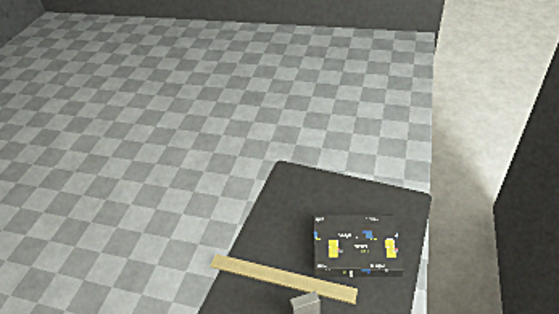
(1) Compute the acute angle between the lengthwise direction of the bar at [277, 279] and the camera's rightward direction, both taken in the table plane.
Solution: 17 deg
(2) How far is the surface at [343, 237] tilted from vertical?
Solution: 90 deg
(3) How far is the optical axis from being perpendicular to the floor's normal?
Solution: 45 deg
